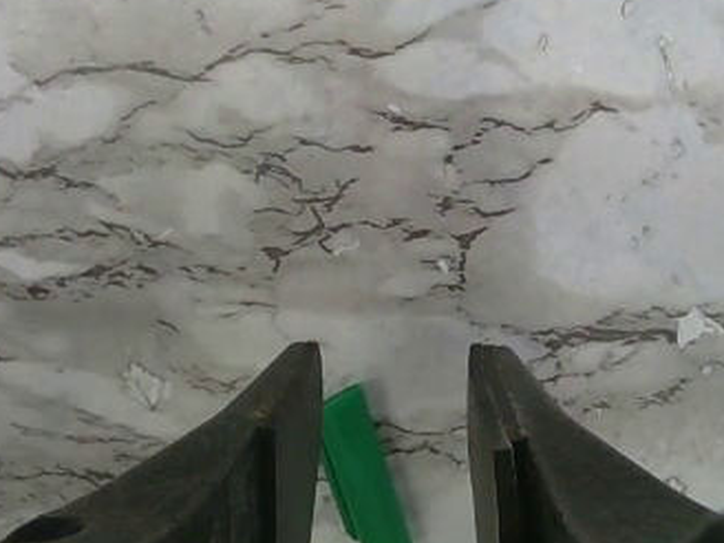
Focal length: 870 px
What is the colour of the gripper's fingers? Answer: The gripper's fingers are dark grey to black.
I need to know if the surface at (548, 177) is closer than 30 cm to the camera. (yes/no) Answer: Yes.
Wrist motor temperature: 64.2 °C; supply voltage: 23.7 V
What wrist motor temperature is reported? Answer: The reported wrist motor temperature is 64.2 °C.
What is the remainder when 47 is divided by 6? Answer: Five.
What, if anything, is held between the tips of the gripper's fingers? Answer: Nothing at the fingertips.
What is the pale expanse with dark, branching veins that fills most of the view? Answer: It is a surface with a marble-like pattern.
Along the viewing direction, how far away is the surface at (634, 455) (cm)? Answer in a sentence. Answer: The camera is separated from the surface at (634, 455) by 19.1 cm.
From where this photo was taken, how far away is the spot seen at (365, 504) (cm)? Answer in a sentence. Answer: In camera coordinates, the spot seen at (365, 504) has a depth of 19.0 cm.
